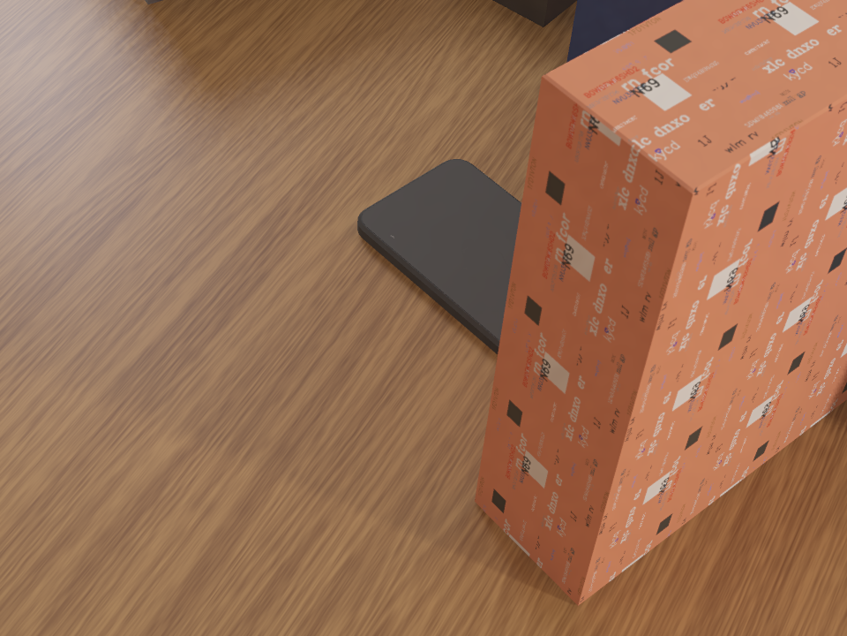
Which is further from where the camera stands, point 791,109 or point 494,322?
point 494,322

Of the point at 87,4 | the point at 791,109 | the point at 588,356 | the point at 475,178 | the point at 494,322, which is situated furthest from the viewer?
the point at 87,4

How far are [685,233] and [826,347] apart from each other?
18.1cm

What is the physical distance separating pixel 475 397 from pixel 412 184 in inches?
4.75

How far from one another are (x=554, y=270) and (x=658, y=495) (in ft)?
0.39

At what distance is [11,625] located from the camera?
1.798 ft

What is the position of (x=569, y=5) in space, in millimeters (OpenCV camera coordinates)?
(78, -167, 803)

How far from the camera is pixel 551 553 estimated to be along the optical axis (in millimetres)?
563

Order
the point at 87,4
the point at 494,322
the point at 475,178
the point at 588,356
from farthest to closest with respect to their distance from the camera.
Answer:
the point at 87,4 > the point at 475,178 > the point at 494,322 > the point at 588,356

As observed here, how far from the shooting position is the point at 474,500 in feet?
1.96

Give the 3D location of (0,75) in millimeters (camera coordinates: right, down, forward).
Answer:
(-210, -120, 741)

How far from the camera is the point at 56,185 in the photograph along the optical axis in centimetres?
69.5

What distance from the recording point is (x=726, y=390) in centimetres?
52.4

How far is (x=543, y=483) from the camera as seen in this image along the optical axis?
54.3 cm

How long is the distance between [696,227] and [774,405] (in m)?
0.18

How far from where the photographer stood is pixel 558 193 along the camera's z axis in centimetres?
44.9

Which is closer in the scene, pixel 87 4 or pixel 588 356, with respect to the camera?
pixel 588 356

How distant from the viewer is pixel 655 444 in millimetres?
510

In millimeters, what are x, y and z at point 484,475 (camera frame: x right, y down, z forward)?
(24, 61, 577)

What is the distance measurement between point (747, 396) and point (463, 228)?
18.3cm

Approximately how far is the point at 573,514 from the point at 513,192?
21.8 centimetres

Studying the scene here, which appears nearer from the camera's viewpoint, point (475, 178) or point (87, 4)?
point (475, 178)

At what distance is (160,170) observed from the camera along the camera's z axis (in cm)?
70.5
